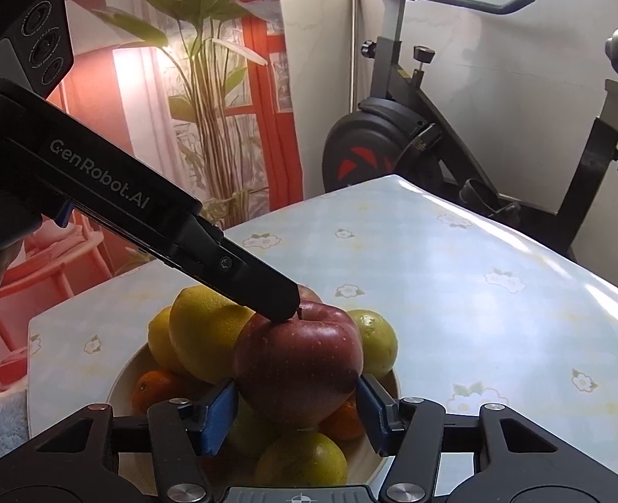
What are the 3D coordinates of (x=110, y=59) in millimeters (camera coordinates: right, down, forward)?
(-359, -370, 554)

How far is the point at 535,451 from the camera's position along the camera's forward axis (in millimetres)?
62

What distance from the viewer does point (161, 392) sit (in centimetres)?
21.5

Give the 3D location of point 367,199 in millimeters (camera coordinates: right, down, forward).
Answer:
(85, -76, 537)

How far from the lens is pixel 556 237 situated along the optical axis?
2.196 feet

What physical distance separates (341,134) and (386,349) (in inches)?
38.44

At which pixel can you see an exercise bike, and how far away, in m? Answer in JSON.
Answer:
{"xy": [447, 144], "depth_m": 0.840}

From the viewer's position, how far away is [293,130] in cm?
86.8

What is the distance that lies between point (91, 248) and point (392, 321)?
0.625m

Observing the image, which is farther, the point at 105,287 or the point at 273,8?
the point at 273,8

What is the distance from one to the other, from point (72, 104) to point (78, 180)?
2.111ft

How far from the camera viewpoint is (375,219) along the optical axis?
478 mm

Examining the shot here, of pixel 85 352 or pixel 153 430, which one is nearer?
pixel 153 430

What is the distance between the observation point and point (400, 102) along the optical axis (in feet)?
2.965

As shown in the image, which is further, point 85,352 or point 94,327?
point 94,327

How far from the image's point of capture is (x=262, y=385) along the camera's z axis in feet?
0.391

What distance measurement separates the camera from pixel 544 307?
0.301 m

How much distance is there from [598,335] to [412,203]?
0.313 meters
